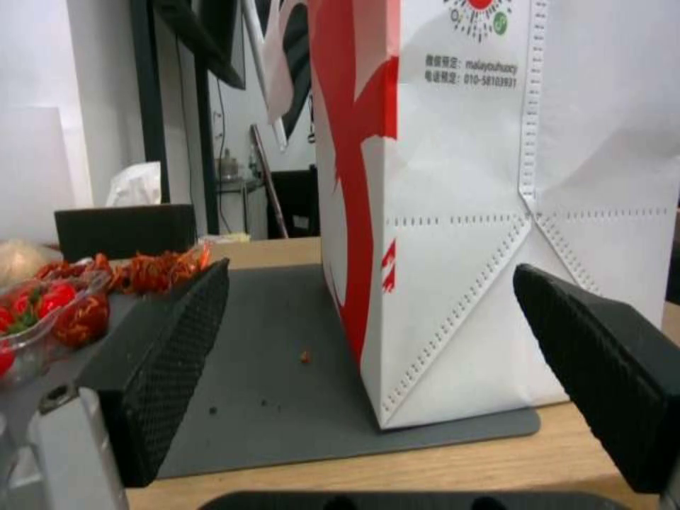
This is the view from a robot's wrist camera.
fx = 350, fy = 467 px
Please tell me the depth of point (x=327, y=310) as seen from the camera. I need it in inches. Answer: 16 inches
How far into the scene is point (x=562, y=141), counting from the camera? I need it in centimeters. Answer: 20 centimeters
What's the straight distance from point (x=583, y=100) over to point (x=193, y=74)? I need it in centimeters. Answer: 131 centimeters
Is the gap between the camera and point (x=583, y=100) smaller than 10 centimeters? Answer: No
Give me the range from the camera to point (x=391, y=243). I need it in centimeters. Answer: 19 centimeters
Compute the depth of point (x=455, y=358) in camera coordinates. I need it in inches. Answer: 8 inches
